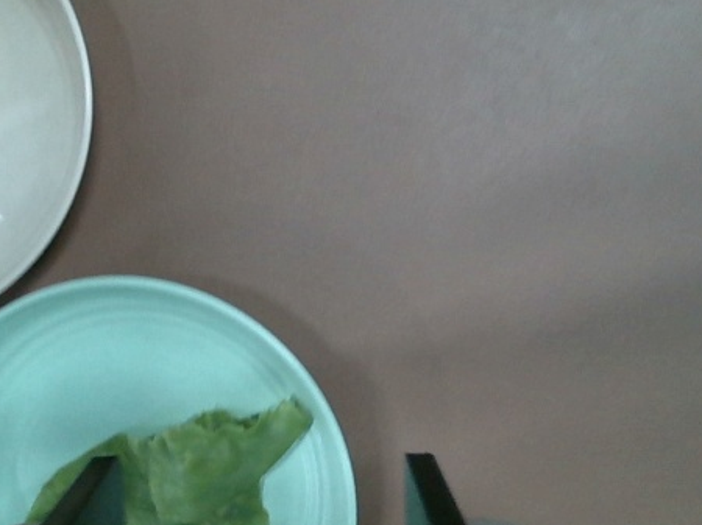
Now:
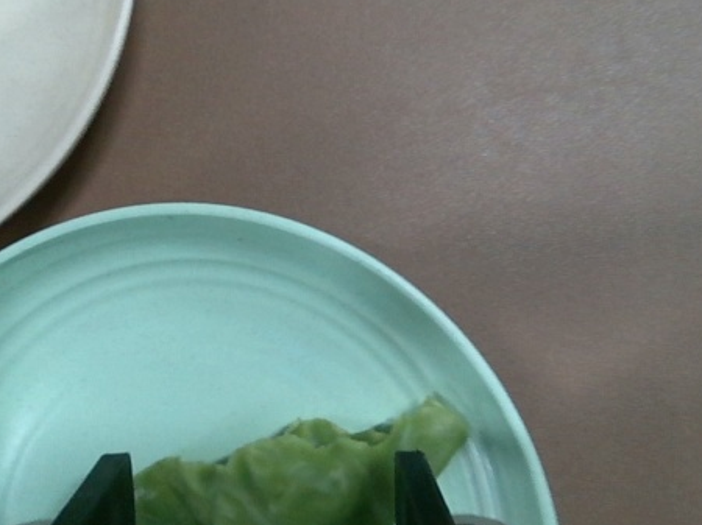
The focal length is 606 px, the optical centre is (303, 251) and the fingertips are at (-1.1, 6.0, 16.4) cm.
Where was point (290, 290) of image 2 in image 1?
[200, 328]
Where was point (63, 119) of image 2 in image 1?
[46, 205]
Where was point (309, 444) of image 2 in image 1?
[203, 429]
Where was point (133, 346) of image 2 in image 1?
[96, 360]
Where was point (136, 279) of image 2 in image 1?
[97, 317]
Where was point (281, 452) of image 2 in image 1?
[186, 434]
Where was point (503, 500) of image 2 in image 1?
[329, 464]
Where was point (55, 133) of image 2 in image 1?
[41, 215]
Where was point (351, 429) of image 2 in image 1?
[239, 415]
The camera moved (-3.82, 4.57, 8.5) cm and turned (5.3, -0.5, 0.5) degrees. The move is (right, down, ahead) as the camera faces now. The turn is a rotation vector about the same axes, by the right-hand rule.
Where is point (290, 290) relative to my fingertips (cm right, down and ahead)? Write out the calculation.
Match in image 1: (200, 328)
Lens distortion: small
Without the rotation = (200, 328) rotated by (-5.3, 0.5, -0.5) degrees = (205, 387)
Disparity in y = 387 - 290 = 97 px
Pixels from centre = 387 - 251 = 136 px
Depth = (focal length * move down - pixels from centre * move ahead) / disparity = (606 * 4.57 - 136 * 8.5) / 97 = (2769.42 - 1156) / 97 = 1613.42 / 97 = 16.6 cm
Right of the camera = (x - centre x) * depth / focal length = (290 - 303) * 16.6 / 606 = -0.4 cm
Down from the camera = (y - centre y) * depth / focal length = (290 - 251) * 16.6 / 606 = 1.1 cm
Offset = (right, down, depth) - fingertips = (-0.4, 1.1, 16.6) - (-1.1, 6.0, 16.4) = (0.7, -4.9, 0.2) cm
Between the fingers? no
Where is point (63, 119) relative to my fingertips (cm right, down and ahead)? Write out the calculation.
Match in image 1: (46, 205)
Lens distortion: small
Without the rotation = (46, 205) rotated by (-5.3, 0.5, -0.5) degrees = (53, 263)
Disparity in y = 263 - 119 = 144 px
Pixels from centre = 263 - 251 = 12 px
Depth = (focal length * move down - pixels from centre * move ahead) / disparity = (606 * 4.57 - 12 * 8.5) / 144 = (2769.42 - 102) / 144 = 2667.42 / 144 = 18.5 cm
Right of the camera = (x - centre x) * depth / focal length = (63 - 303) * 18.5 / 606 = -7.3 cm
Down from the camera = (y - centre y) * depth / focal length = (119 - 251) * 18.5 / 606 = -4.0 cm
Offset = (right, down, depth) - fingertips = (-7.3, -4.0, 18.5) - (-1.1, 6.0, 16.4) = (-6.2, -10.0, 2.1) cm
Between the fingers? no
